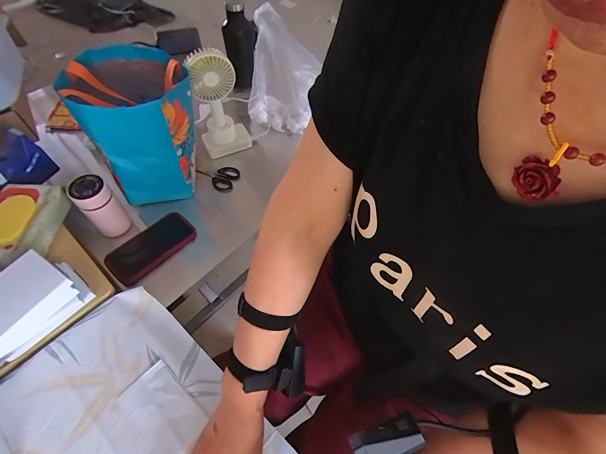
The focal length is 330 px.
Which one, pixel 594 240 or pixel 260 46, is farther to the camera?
pixel 260 46

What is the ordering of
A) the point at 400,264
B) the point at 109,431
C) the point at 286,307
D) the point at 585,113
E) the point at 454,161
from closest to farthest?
the point at 585,113
the point at 454,161
the point at 400,264
the point at 286,307
the point at 109,431

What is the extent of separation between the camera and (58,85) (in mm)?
571

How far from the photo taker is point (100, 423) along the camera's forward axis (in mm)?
461

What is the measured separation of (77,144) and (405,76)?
3.152 feet

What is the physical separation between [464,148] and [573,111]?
2.16 inches

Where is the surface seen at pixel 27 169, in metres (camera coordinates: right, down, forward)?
(-0.562, -0.118, 0.665)

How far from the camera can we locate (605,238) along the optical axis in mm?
165

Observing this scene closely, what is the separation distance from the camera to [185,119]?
0.645 meters

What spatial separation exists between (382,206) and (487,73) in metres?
0.121

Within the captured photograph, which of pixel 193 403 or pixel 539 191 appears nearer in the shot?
pixel 539 191

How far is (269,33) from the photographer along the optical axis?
31.36 inches

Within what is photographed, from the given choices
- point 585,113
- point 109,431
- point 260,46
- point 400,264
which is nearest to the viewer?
point 585,113

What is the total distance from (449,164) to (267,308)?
0.249 meters

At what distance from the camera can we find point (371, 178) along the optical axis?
0.925 ft

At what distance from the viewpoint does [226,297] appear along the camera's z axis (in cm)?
88.3

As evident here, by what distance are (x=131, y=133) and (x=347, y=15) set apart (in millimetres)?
480

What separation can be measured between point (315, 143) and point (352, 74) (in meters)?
0.070

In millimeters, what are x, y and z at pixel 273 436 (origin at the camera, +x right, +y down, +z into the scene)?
(-41, 297, 461)

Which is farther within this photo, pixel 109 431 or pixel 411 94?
pixel 109 431

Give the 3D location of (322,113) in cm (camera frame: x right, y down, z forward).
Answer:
(1.8, -10.3, 29.8)

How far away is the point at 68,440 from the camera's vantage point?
454mm

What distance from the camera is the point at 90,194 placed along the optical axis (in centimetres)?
58.9
